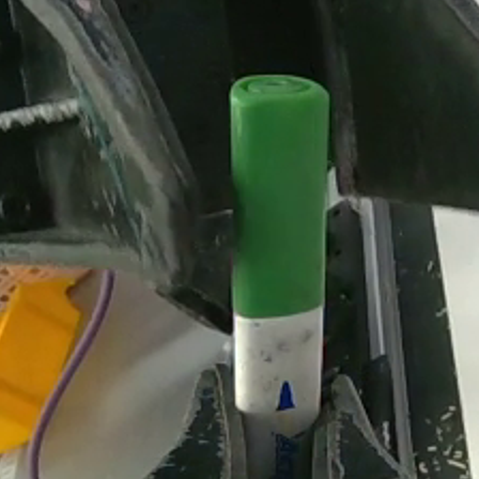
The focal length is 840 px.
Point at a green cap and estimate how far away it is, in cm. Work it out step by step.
Pixel: (279, 189)
Endpoints: (280, 78), (280, 315)
Size in the image = 315 - 78 = 237 px
Real size ≈ 3.1 cm
Depth = focal length × real size / size in the image = 840 × 3.1 / 237 = 11.0 cm
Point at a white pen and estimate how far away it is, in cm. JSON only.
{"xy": [274, 394], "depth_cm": 11.7}
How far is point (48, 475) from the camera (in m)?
0.771
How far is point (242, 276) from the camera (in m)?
0.109
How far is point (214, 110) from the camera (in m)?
0.175
